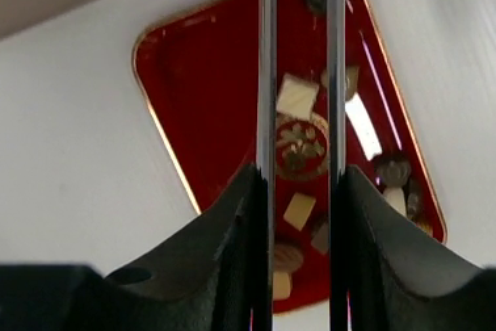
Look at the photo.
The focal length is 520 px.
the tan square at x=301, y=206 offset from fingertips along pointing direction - 110 millimetres
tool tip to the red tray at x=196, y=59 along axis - 186 millimetres
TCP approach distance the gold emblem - 149 millimetres
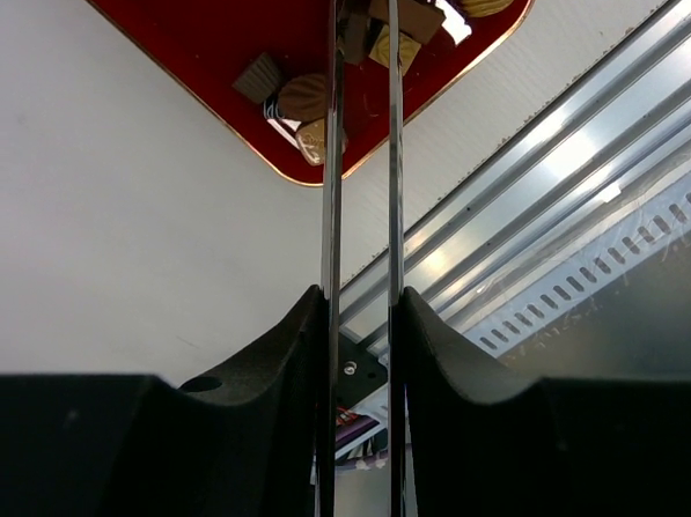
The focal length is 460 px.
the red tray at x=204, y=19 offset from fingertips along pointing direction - 156 millimetres
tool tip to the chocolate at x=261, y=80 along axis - 131 millimetres
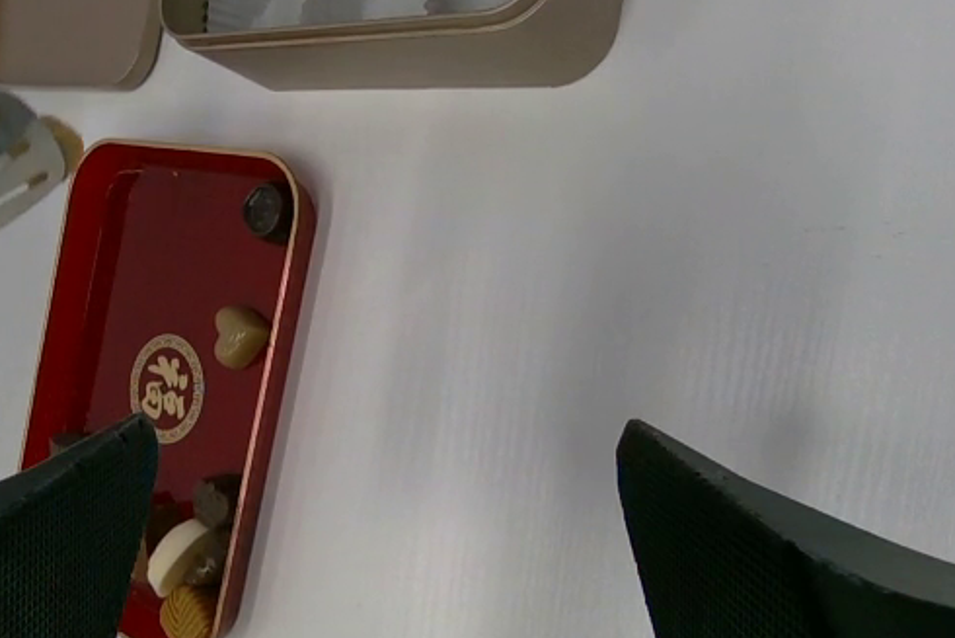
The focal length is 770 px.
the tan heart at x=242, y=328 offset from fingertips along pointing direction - 146 millimetres
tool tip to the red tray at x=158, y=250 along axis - 209 millimetres
